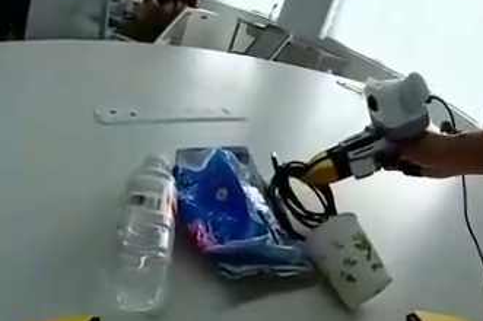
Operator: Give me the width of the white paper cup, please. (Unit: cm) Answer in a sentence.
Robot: A grasp on the white paper cup requires a jaw opening of about 5 cm.
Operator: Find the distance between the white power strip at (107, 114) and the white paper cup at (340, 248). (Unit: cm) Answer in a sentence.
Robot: As the crow flies, the white power strip at (107, 114) to the white paper cup at (340, 248) is 41 cm.
